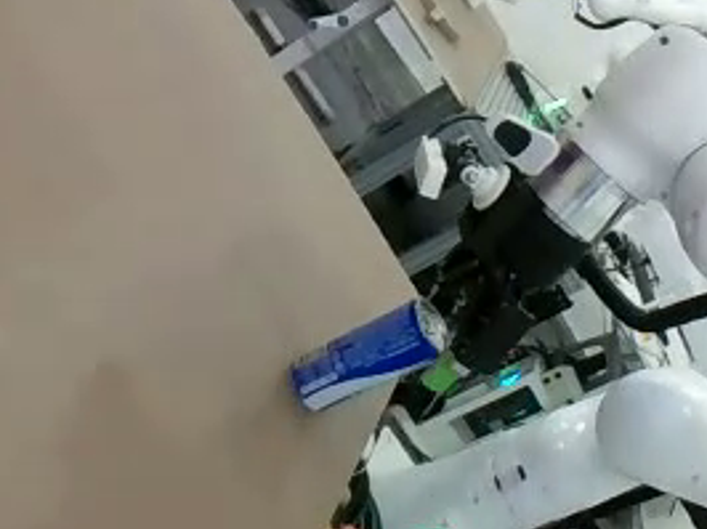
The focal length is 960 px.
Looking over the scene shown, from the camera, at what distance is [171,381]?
2.151 ft

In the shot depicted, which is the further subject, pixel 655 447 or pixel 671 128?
pixel 655 447

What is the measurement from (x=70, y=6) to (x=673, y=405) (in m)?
0.649

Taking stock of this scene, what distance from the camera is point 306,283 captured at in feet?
2.957

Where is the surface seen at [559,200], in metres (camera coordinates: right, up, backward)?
(0.148, 0.048, -0.684)

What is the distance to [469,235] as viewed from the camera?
72.7 cm

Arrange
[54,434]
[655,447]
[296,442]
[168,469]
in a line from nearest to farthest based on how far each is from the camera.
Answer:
[54,434], [168,469], [296,442], [655,447]

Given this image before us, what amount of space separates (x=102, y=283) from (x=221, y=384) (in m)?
0.127

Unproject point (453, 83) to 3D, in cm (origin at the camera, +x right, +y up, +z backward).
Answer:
(25.8, 47.4, -246.7)

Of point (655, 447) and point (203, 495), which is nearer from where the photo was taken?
point (203, 495)

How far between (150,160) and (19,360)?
263 millimetres

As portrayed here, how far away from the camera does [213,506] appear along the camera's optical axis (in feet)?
2.080

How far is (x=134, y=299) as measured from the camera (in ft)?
2.180

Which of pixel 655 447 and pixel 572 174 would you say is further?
pixel 655 447

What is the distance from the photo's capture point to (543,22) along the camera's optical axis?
4148 mm

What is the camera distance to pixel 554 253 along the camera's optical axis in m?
0.702

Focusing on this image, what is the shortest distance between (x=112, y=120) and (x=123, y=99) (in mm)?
33

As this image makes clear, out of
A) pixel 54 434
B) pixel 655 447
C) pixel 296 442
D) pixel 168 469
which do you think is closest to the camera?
pixel 54 434

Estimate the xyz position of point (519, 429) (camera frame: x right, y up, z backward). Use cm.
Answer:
(17.6, -17.1, -99.1)

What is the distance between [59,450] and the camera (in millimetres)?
533

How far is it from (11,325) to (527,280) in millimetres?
373

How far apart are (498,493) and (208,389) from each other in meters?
0.411

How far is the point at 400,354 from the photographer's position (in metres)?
0.766
